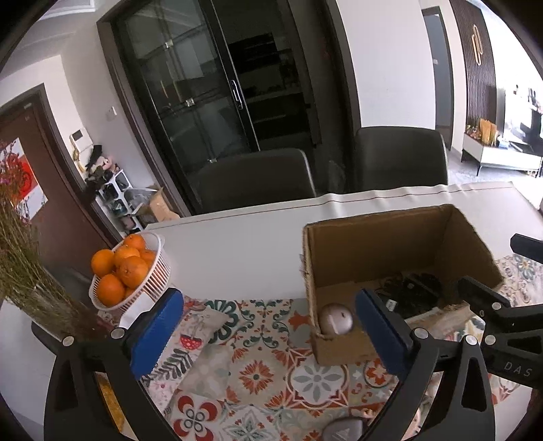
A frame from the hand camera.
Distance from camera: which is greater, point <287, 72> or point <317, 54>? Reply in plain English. Point <287, 72>, it's more distant.
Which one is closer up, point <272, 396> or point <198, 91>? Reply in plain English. Looks like point <272, 396>.
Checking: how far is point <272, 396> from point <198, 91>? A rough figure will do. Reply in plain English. About 1.59 m.
